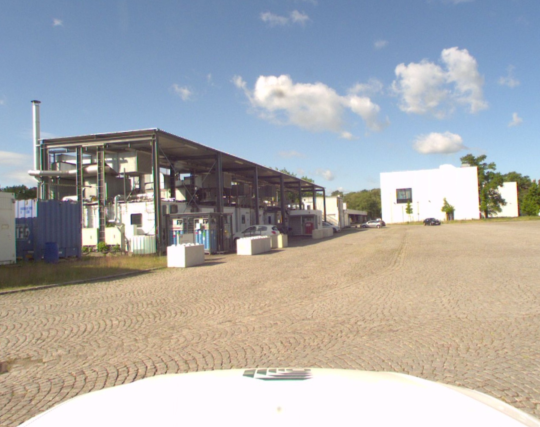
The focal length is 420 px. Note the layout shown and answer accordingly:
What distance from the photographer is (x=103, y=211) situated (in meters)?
24.4

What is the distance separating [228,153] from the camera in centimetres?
3160

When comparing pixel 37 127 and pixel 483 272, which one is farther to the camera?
pixel 37 127

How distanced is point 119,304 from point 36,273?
5666mm

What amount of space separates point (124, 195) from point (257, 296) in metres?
17.6

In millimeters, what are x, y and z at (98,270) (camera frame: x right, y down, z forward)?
(-5947, 1935, 14416)

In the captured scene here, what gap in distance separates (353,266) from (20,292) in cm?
1036

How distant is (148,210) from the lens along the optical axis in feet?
77.4

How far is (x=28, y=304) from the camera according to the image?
927cm

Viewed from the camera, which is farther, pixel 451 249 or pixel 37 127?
pixel 37 127

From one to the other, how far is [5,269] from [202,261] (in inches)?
270

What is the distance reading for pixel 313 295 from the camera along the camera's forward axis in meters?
9.23

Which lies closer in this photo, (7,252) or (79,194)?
(7,252)

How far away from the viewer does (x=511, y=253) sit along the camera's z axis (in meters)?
16.1

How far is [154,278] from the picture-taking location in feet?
43.0

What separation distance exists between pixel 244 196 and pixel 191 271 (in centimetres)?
2617

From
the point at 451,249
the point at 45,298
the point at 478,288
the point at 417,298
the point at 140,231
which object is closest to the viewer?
the point at 417,298

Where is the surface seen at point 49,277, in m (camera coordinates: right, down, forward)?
(-6.69, 1.91, 12.65)

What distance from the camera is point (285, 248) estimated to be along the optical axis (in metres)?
25.8

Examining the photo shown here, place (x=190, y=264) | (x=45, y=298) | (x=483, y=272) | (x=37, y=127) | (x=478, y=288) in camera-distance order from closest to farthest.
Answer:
1. (x=478, y=288)
2. (x=45, y=298)
3. (x=483, y=272)
4. (x=190, y=264)
5. (x=37, y=127)

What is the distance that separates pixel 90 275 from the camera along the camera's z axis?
13.6m

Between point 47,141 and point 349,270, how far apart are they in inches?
836

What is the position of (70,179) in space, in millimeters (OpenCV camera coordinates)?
(-12781, -2134, 26550)
